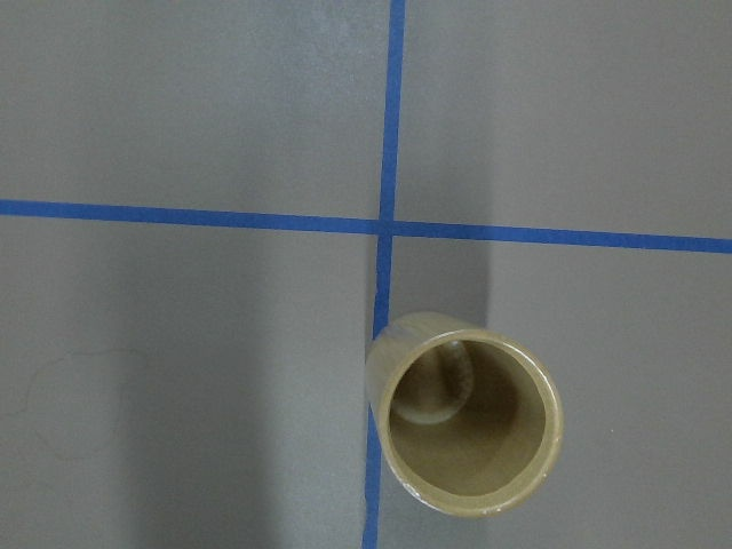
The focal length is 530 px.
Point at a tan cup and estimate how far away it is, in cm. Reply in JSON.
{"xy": [466, 405], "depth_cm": 34.7}
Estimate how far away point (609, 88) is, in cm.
36.6
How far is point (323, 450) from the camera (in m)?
0.356
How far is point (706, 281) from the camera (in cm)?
37.1
